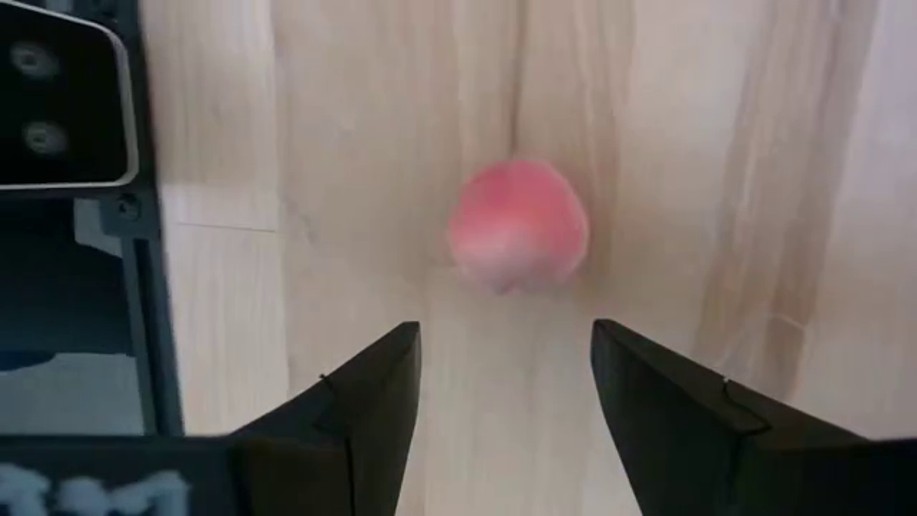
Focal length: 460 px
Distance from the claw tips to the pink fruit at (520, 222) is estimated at 0.03 metres.
